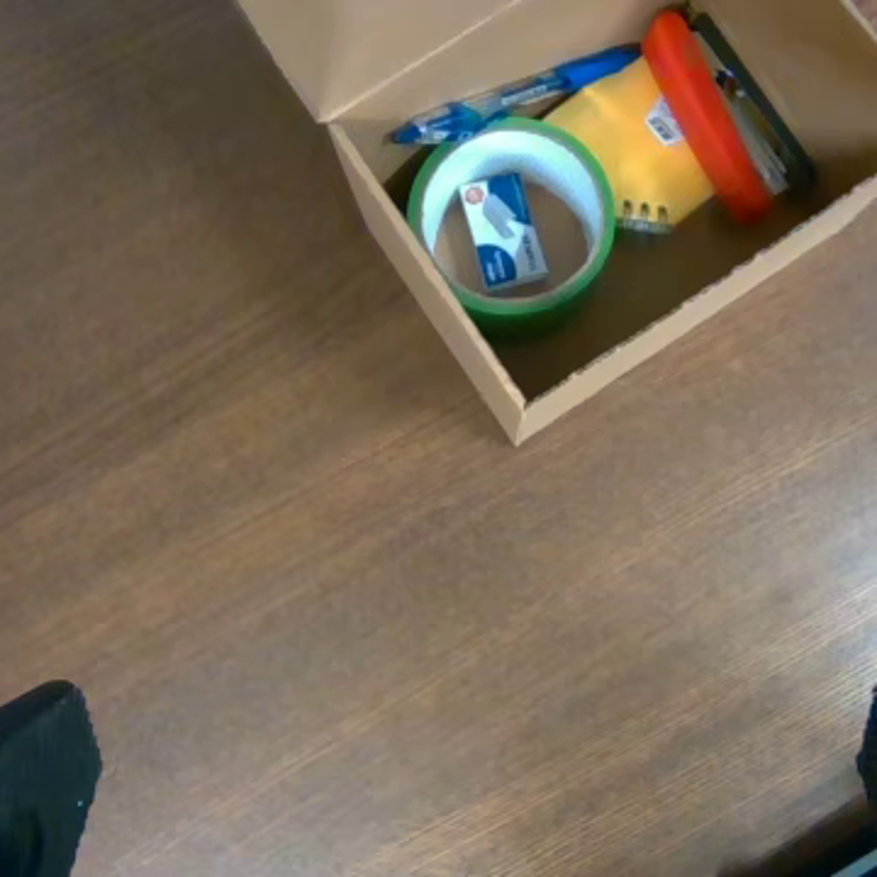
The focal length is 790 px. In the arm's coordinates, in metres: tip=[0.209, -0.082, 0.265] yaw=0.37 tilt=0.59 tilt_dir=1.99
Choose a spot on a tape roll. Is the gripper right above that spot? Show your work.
Tape roll: pixel (527, 147)
Going straight down, the gripper lands at: (504, 592)
Offset right in the picture ≈ 0.010 m
Offset up in the picture ≈ 0.200 m
Picture right, in the arm's axes = (cos(yaw), sin(yaw)) = (cos(0.37), sin(0.37)) = (0.932, 0.362)
Picture up, in the arm's axes = (-sin(yaw), cos(yaw)) = (-0.362, 0.932)
Move = offset right × picture right + offset up × picture up = 0.010 × (0.932, 0.362) + 0.200 × (-0.362, 0.932) = (-0.063, 0.190) m
New position = tip + move = (0.209, -0.082) + (-0.063, 0.190) = (0.146, 0.108) m
Distance to move = √((-0.063)² + 0.190²) = 0.200 m
Lined up (within 0.02 m)? 0.200 ≥ 0.02, so no
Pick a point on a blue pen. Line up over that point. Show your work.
Blue pen: pixel (464, 118)
Going straight down, the gripper lands at: (504, 592)
Offset right in the picture ≈ -0.018 m
Offset up in the picture ≈ 0.201 m
Picture right, in the arm's axes = (cos(yaw), sin(yaw)) = (cos(0.37), sin(0.37)) = (0.932, 0.362)
Picture up, in the arm's axes = (-sin(yaw), cos(yaw)) = (-0.362, 0.932)
Move = offset right × picture right + offset up × picture up = -0.018 × (0.932, 0.362) + 0.201 × (-0.362, 0.932) = (-0.090, 0.181) m
New position = tip + move = (0.209, -0.082) + (-0.090, 0.181) = (0.119, 0.099) m
Distance to move = √((-0.090)² + 0.181²) = 0.202 m
Already lined up (within 0.02 m)? 0.202 ≥ 0.02, so no
